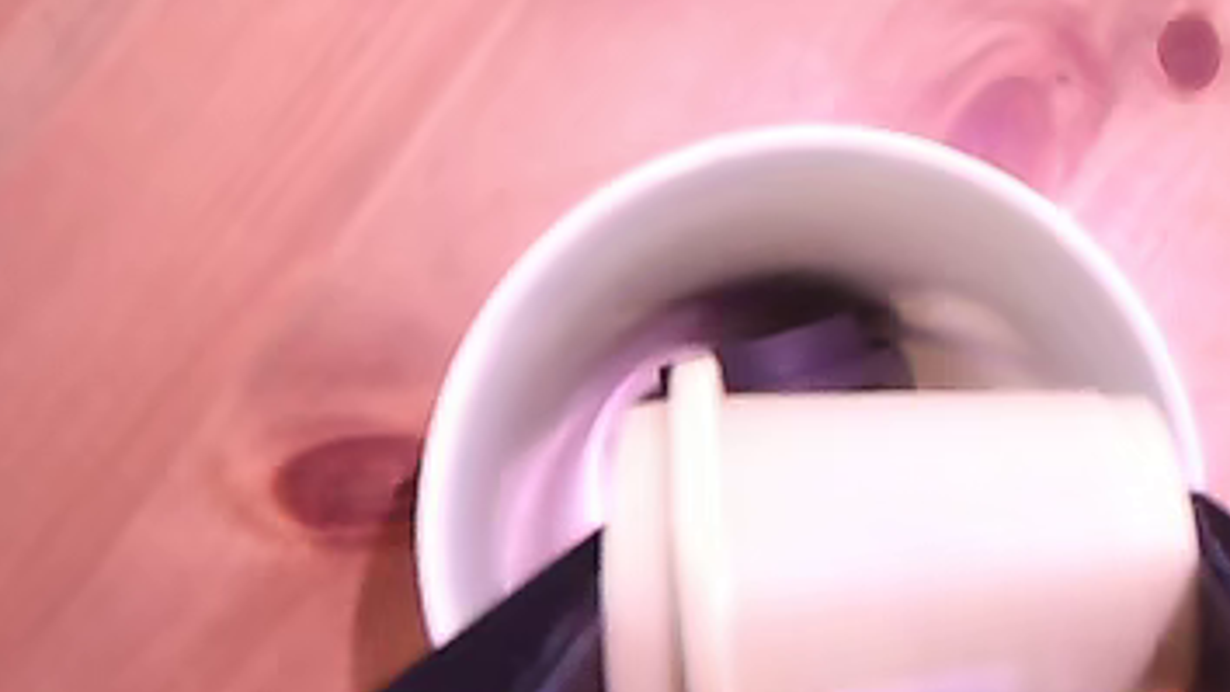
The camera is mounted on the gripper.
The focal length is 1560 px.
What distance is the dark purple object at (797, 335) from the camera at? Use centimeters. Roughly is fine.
22 cm
